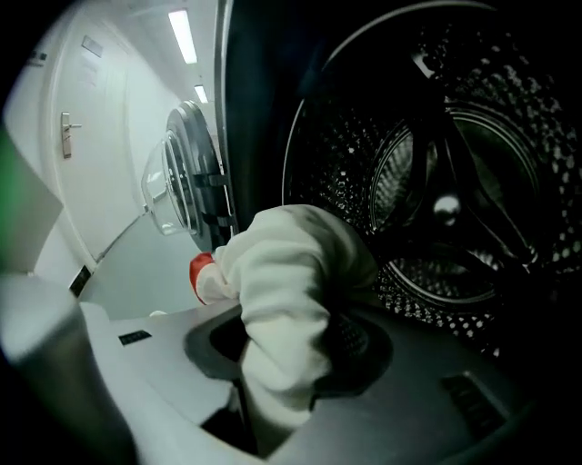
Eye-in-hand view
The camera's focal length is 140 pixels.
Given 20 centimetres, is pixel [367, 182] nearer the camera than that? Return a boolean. false
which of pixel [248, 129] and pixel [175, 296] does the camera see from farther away pixel [175, 296]
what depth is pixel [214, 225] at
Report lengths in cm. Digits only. 27.2
